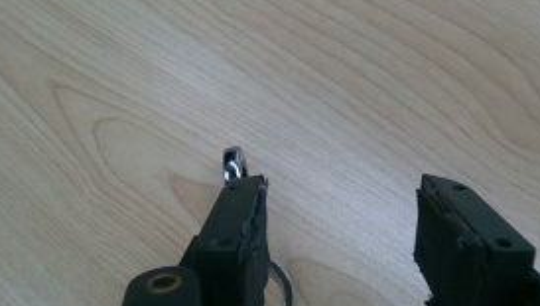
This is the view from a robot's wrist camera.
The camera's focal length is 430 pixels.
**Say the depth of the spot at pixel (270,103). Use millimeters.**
182 mm

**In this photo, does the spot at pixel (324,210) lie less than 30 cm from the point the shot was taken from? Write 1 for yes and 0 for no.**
1

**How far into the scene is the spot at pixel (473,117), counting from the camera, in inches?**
6.8 in

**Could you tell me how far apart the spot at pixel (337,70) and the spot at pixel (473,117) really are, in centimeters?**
6.0 cm

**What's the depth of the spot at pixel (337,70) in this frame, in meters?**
0.186 m

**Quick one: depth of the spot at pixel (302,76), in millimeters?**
186 mm

